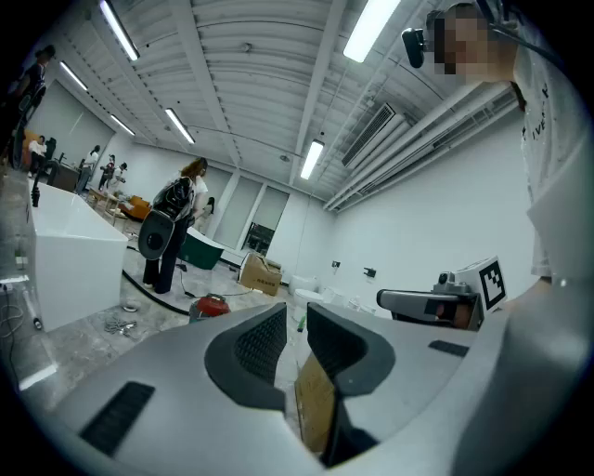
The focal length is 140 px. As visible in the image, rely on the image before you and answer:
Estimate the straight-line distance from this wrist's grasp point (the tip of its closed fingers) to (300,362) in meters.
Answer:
1.425

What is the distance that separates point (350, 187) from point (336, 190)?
870 millimetres

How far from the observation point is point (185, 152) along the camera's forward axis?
12.420 feet

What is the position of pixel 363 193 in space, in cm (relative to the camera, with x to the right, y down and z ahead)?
(143.2, -88.6, 274.0)

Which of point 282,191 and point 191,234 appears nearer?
point 191,234

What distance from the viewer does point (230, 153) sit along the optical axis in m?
3.115

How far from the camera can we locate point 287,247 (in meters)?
3.884

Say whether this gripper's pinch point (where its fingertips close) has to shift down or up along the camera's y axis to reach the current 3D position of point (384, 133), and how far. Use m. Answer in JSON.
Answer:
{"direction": "up", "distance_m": 1.401}

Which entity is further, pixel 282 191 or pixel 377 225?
pixel 282 191

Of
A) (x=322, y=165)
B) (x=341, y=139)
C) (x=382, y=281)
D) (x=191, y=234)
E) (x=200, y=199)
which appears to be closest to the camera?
(x=200, y=199)

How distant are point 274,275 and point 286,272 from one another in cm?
108.6

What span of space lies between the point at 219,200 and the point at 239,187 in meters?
0.743

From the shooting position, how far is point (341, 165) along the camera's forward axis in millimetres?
2633

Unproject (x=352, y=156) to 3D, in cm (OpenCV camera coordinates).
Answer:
(93.6, -131.0, 205.5)

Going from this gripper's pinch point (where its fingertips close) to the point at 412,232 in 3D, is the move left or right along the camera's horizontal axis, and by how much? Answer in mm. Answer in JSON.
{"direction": "right", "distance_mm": 1371}

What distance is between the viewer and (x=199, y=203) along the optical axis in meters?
1.306

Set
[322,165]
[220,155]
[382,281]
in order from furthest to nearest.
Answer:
1. [220,155]
2. [322,165]
3. [382,281]

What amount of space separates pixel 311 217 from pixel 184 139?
4.722 meters

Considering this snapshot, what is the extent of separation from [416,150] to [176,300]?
10.977ft

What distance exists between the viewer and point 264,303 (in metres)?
2.182

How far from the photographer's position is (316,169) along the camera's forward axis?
3.058 meters

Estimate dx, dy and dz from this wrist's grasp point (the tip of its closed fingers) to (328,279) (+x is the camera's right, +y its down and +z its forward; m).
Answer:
(0.717, 0.930, 2.915)

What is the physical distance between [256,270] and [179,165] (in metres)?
4.654

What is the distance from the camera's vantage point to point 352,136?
1.887 meters

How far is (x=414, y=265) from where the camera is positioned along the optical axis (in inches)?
47.56

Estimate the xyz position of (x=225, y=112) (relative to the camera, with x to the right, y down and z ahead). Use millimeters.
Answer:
(-1366, -2423, 2043)

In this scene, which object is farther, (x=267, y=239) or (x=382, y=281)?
(x=267, y=239)
